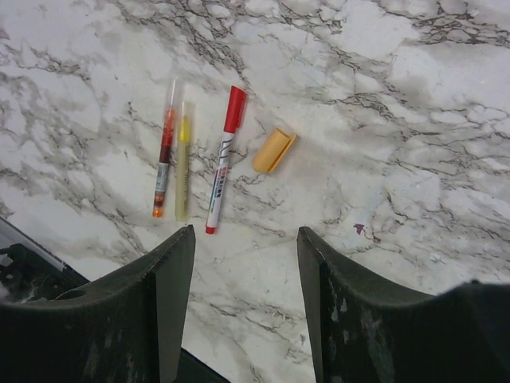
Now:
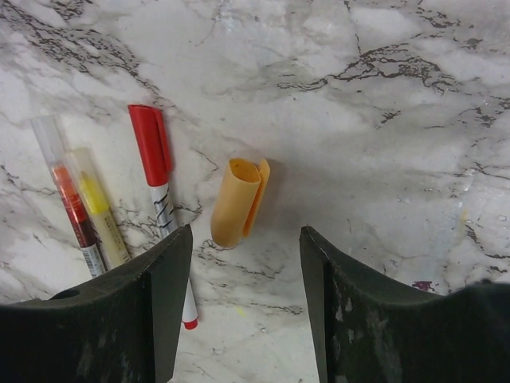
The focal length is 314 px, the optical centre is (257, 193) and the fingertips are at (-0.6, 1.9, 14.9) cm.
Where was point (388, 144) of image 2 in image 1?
[357, 140]
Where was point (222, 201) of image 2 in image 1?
[262, 152]
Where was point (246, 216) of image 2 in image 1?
[271, 162]
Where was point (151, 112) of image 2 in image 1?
[242, 93]
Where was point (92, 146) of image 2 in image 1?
[196, 103]
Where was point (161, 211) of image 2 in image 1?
[225, 147]
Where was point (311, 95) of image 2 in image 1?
[326, 106]
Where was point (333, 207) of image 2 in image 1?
[322, 169]
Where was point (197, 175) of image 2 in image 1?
[252, 134]
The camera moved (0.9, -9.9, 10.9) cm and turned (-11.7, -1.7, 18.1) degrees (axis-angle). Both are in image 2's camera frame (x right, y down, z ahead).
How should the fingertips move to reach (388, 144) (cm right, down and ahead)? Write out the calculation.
Match in image 1: (357, 140)
Lens distortion: small
With the camera's turn undone = (357, 140) rotated by (11.7, 1.7, -18.1) degrees = (341, 38)
Parallax in y = 38 − 144 = -106 px
Pixels from centre = 38 − 193 = -155 px
Depth = (focal length × move down − pixels from centre × move ahead) ÷ parallax = (314 × (-9.9) − (-155) × 10.9) ÷ (-106) = (-3108.6 − (-1689.5)) ÷ (-106) = -1419.1 ÷ (-106) = 13.4 cm
Right of the camera = (x − centre x) × depth ÷ focal length = (388 − 257) × 13.4 ÷ 314 = 5.6 cm
Down from the camera = (y − centre y) × depth ÷ focal length = (144 − 193) × 13.4 ÷ 314 = -2.1 cm
From the fingertips = (right, down, depth) − fingertips = (5.6, -2.1, 13.4) − (-0.6, 1.9, 14.9) = (6.2, -4.0, -1.5) cm
Is that point where the fingertips would close? no
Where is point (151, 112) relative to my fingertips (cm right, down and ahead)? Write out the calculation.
Match in image 1: (242, 93)
Lens distortion: small
With the camera's turn undone = (242, 93) rotated by (11.7, 1.7, -18.1) degrees = (207, 27)
Parallax in y = 27 − 112 = -85 px
Pixels from centre = 27 − 193 = -166 px
Depth = (focal length × move down − pixels from centre × move ahead) ÷ parallax = (314 × (-9.9) − (-166) × 10.9) ÷ (-85) = (-3108.6 − (-1809.4)) ÷ (-85) = -1299.2 ÷ (-85) = 15.3 cm
Right of the camera = (x − centre x) × depth ÷ focal length = (151 − 257) × 15.3 ÷ 314 = -5.2 cm
Down from the camera = (y − centre y) × depth ÷ focal length = (112 − 193) × 15.3 ÷ 314 = -3.9 cm
From the fingertips = (right, down, depth) − fingertips = (-5.2, -3.9, 15.3) − (-0.6, 1.9, 14.9) = (-4.6, -5.8, 0.4) cm
Is that point where the fingertips would close? no
